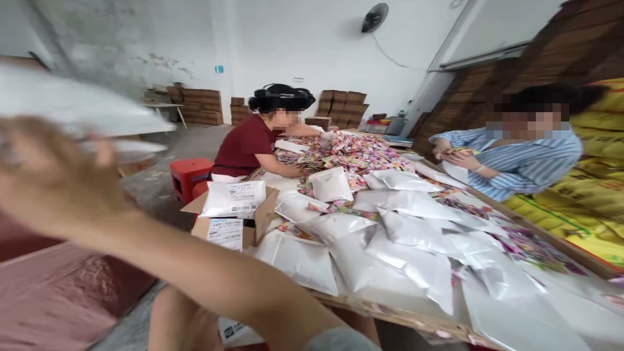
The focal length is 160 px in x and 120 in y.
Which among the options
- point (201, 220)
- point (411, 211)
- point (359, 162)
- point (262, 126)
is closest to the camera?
point (201, 220)

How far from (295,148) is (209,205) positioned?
1.057 meters

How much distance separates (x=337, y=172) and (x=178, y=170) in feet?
3.897

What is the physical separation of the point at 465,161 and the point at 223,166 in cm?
126.7

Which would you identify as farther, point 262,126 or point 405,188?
point 262,126

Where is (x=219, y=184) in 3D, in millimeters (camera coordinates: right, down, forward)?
(-290, 38, 464)

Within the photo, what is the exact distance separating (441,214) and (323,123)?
1.825 m

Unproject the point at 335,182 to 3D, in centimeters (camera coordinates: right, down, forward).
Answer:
(9.1, 4.2, 71.9)

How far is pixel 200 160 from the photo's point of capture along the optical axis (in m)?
1.148

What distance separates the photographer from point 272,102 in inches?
27.89

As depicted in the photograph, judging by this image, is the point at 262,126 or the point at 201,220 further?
the point at 262,126

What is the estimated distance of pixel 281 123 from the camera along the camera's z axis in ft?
2.660

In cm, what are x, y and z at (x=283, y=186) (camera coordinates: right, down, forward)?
(-14.6, 7.4, 79.2)

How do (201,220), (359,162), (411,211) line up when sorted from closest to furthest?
(201,220), (411,211), (359,162)

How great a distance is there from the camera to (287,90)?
70.8 centimetres

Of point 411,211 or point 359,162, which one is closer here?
point 411,211

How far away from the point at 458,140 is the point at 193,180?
1876 mm

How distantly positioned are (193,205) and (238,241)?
0.246 metres

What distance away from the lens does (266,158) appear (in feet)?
2.479

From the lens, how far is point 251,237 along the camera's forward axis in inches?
15.70

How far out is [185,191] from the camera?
1.122 meters

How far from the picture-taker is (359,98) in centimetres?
428.1

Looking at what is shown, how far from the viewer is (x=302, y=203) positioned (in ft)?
2.117
